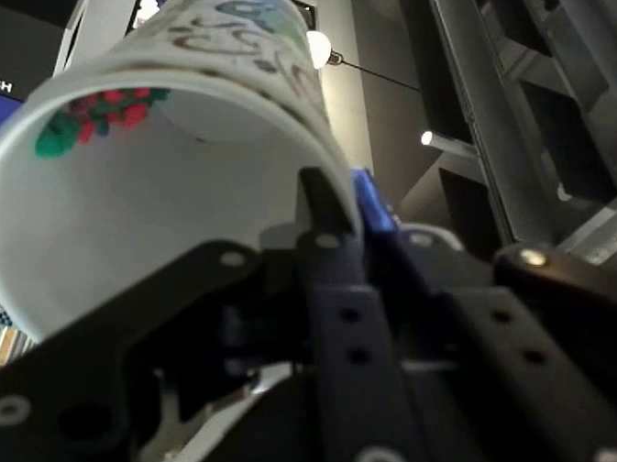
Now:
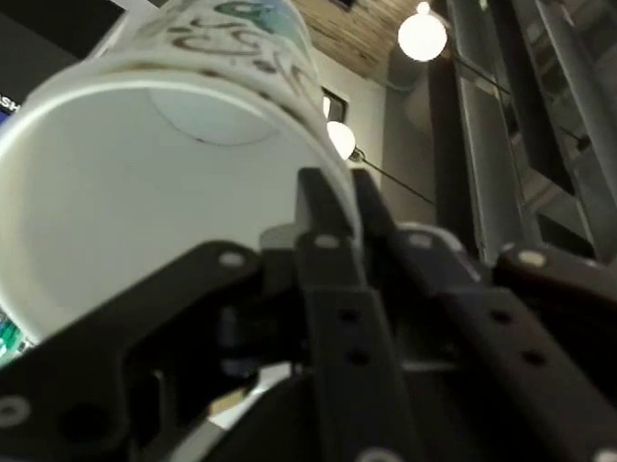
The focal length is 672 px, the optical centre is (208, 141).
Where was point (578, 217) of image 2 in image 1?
[557, 76]
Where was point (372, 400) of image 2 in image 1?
on the gripper
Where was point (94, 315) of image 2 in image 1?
on the gripper
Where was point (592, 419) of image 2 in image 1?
on the gripper
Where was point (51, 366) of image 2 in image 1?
on the gripper
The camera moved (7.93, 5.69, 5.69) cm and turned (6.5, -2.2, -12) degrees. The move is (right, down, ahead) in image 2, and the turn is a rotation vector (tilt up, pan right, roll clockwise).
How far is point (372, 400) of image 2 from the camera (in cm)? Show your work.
Match in image 1: it moves with the camera, so can't triangulate
Depth: about 7.8 cm
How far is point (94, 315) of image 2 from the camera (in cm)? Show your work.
Match in image 1: it moves with the camera, so can't triangulate
Depth: about 10.3 cm
